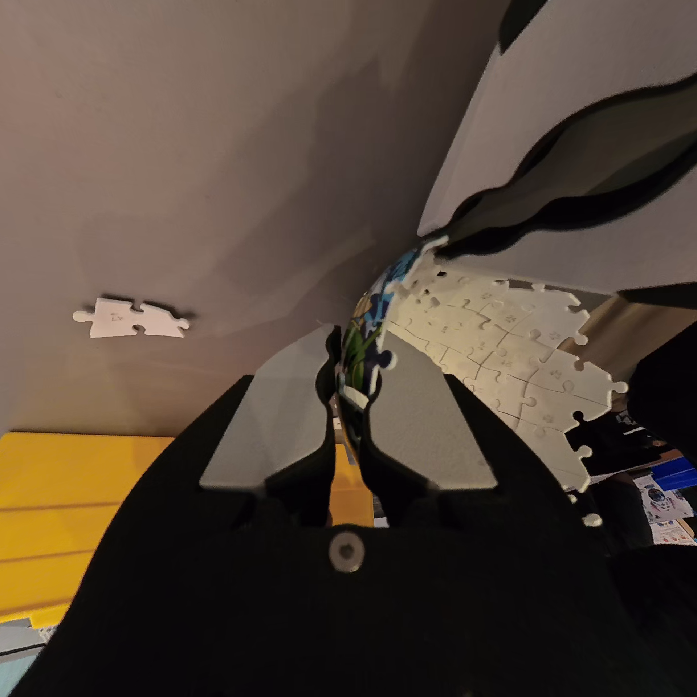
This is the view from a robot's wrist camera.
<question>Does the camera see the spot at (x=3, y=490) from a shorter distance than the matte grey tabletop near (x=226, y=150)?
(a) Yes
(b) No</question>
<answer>(b) No</answer>
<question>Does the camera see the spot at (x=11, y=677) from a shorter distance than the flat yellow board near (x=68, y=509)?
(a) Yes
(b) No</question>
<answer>(b) No</answer>
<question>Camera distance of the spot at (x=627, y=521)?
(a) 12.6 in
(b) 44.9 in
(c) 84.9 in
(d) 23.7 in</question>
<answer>(b) 44.9 in</answer>
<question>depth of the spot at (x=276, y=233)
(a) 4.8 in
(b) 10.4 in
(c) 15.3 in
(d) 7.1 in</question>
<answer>(a) 4.8 in</answer>
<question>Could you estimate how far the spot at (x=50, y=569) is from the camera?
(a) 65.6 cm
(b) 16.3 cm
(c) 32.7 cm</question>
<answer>(b) 16.3 cm</answer>
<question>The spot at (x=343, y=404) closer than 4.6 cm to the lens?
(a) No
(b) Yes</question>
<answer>(a) No</answer>
